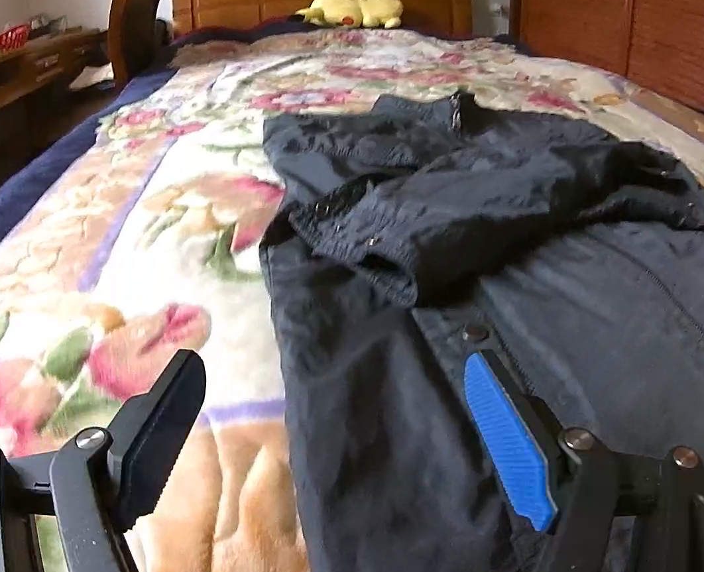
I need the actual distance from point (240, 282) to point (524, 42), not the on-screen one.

1767 millimetres

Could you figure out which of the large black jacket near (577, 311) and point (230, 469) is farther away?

The large black jacket near (577, 311)

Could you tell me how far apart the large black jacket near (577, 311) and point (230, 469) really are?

200 millimetres

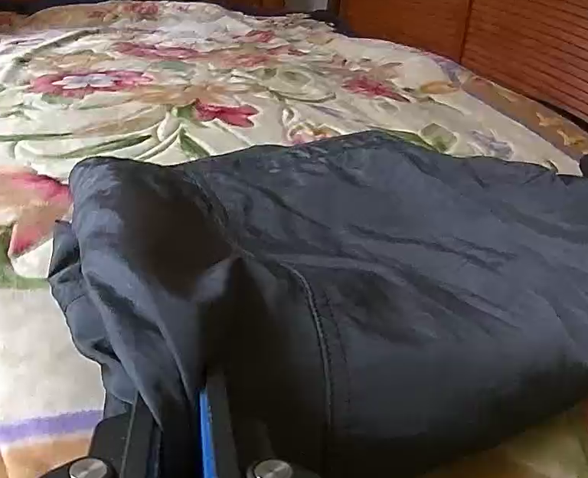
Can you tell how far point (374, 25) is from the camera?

1567 millimetres

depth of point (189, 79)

724 millimetres

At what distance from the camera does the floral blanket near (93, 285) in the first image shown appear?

268 millimetres

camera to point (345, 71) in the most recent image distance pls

953 millimetres

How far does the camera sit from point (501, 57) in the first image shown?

1131 millimetres

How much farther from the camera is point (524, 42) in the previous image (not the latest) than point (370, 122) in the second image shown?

758 millimetres

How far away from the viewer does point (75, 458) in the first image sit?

60 millimetres

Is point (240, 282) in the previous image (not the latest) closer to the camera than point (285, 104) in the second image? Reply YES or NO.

YES

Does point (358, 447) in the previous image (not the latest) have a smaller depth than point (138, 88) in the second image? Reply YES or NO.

YES

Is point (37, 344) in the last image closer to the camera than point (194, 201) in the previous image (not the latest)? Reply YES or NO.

YES

